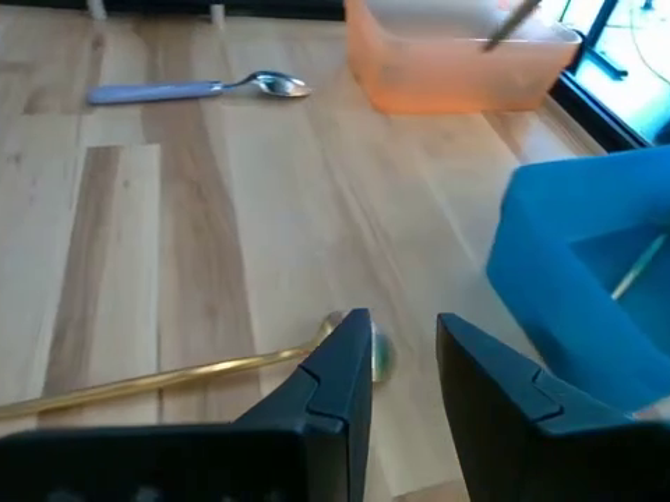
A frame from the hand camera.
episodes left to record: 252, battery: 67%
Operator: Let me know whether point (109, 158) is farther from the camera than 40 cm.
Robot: Nope
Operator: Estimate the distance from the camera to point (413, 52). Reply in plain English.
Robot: From where the picture was taken, point (413, 52) is about 34 cm away.
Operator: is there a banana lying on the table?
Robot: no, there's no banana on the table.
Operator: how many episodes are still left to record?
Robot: there are 252 episodes left to record.
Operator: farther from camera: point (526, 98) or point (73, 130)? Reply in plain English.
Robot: Looking at point (526, 98) and point (73, 130), the one further back is point (526, 98).
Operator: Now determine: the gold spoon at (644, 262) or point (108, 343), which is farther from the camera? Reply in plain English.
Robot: Between the gold spoon at (644, 262) and point (108, 343), the one lying at greater depth is the gold spoon at (644, 262).
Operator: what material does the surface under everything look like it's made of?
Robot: wood
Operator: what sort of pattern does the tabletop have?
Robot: light and dark planks with visible grain
